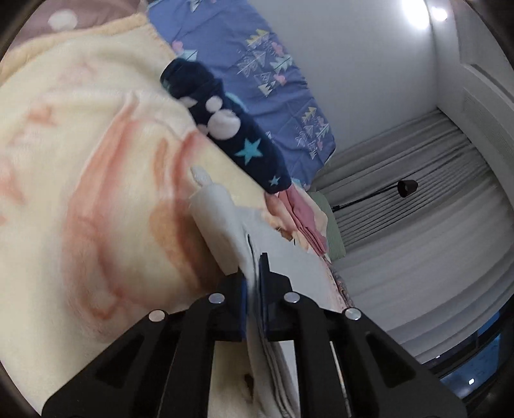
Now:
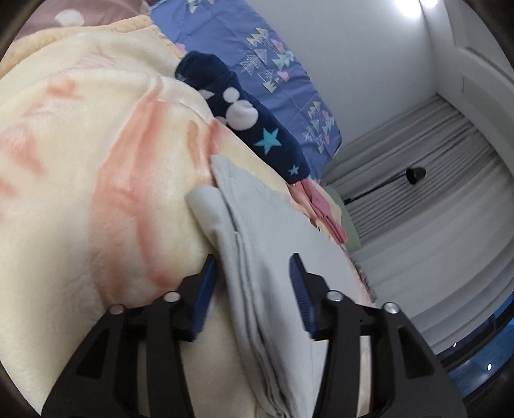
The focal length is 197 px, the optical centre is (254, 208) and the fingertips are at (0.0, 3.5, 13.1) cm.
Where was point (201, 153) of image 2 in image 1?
[166, 173]
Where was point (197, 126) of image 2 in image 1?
[168, 143]
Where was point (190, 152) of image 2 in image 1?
[155, 173]
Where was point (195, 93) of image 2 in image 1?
[175, 104]
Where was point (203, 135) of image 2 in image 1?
[172, 153]
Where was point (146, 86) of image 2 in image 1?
[119, 105]
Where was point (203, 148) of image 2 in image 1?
[170, 167]
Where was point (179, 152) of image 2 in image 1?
[143, 175]
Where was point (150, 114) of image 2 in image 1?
[120, 136]
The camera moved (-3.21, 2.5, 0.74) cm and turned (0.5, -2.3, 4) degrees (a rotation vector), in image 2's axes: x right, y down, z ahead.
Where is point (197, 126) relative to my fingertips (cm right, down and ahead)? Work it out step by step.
Same point in image 1: (168, 143)
Lens distortion: large, but it mostly cancels out here
Corrected for the turn = (168, 143) rotated by (-0.5, 2.3, -4) degrees = (173, 152)
Shift in y = 152 - 126 = 26 px
Pixels from centre = 152 - 208 = -56 px
Depth = (focal length × move down - pixels from centre × move ahead) / shift = (197 × 2.5 - (-56) × 0.74) / 26 = (492.5 - (-41.44)) / 26 = 533.94 / 26 = 20.5 cm
Right of the camera ≈ -6.5 cm
Down from the camera ≈ -9.4 cm
Offset = (right, down, depth) - fingertips = (-6.5, -9.4, 20.5) - (0.0, 3.5, 13.1) = (-6.5, -12.9, 7.4) cm
Between the fingers? no
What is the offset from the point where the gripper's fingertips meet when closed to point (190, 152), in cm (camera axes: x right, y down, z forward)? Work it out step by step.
Same point in image 1: (155, 173)
Lens distortion: large, but it mostly cancels out here
Corrected for the turn = (155, 173) rotated by (-0.5, 2.3, -4) degrees = (163, 182)
Shift in y = 182 - 152 = 30 px
Pixels from centre = 182 - 208 = -26 px
Depth = (focal length × move down - pixels from centre × move ahead) / shift = (197 × 2.5 - (-26) × 0.74) / 30 = (492.5 - (-19.24)) / 30 = 511.74 / 30 = 17.1 cm
Right of the camera ≈ -5.9 cm
Down from the camera ≈ -5.2 cm
Offset = (right, down, depth) - fingertips = (-5.9, -5.2, 17.1) - (0.0, 3.5, 13.1) = (-5.9, -8.7, 4.0) cm
Between the fingers? no
